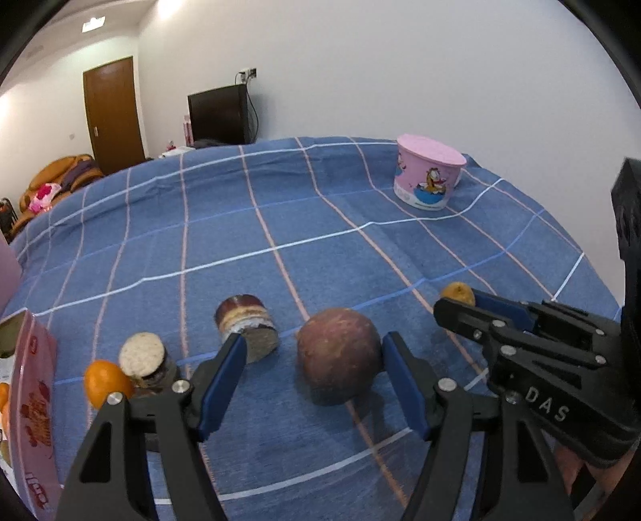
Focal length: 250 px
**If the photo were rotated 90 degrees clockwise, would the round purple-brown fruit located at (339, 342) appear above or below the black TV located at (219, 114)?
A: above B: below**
B

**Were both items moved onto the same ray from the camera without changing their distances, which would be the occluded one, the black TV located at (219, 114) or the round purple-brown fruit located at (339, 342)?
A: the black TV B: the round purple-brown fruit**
A

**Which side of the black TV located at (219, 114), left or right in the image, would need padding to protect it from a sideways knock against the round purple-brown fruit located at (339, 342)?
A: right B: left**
A

